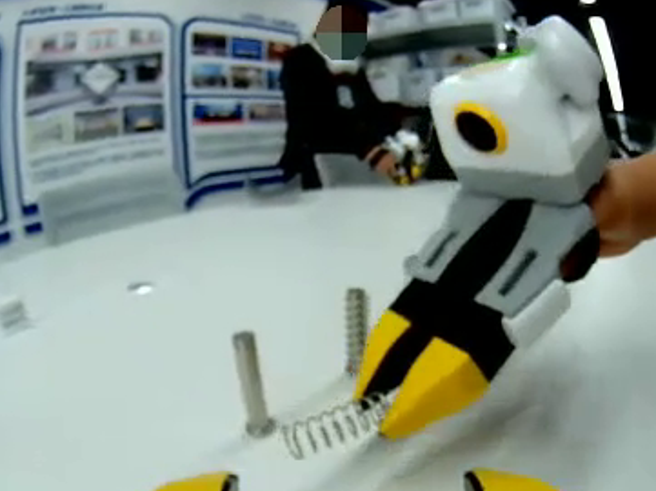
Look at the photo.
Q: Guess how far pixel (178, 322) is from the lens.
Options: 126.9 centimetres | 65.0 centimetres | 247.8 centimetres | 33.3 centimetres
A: 33.3 centimetres
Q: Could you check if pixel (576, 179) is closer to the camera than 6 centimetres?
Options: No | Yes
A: No
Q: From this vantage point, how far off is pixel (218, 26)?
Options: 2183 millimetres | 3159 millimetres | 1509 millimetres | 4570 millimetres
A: 2183 millimetres
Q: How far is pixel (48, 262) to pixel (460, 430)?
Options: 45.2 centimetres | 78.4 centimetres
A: 78.4 centimetres
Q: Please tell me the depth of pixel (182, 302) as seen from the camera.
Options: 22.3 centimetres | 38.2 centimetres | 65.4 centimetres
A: 38.2 centimetres
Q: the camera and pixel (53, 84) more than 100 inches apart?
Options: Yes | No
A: No
